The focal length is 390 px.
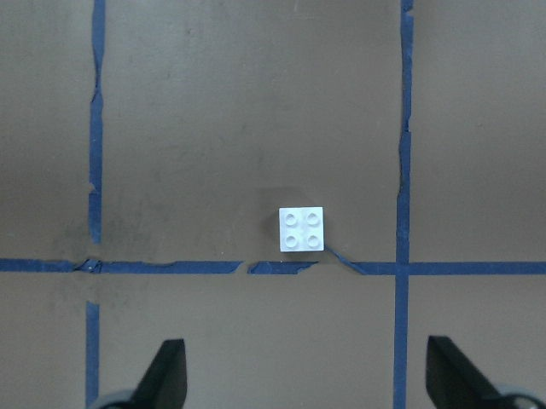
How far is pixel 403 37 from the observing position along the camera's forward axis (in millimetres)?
304

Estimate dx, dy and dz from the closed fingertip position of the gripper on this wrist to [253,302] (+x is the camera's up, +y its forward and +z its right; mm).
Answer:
(-17, 143, -29)

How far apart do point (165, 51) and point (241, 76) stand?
62mm

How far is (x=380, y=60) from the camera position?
304 millimetres

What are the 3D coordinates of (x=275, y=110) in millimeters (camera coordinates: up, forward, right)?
(71, 304, -2)

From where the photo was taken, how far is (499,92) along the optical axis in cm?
30.4

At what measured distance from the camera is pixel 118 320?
0.302m

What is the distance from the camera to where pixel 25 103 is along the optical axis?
303mm

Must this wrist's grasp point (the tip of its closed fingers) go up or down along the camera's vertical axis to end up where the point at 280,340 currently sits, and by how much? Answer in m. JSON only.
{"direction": "down", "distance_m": 0.046}

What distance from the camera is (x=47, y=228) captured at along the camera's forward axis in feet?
0.991

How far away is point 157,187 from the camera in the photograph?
0.994 feet

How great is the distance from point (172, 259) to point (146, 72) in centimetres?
14.6

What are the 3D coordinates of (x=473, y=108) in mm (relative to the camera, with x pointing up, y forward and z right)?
(72, 304, 151)

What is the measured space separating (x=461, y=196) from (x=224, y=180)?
7.18 inches

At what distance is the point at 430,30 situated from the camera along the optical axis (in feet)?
0.999

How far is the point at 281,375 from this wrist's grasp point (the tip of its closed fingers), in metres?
0.161

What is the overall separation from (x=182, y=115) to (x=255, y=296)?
0.493ft

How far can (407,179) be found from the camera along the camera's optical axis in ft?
0.996

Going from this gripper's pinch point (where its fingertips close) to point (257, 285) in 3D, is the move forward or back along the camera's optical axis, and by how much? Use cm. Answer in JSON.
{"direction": "forward", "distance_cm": 14.3}

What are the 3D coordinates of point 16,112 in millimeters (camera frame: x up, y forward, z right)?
(69, 303, -202)

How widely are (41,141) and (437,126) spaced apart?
305 mm

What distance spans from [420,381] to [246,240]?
0.173m
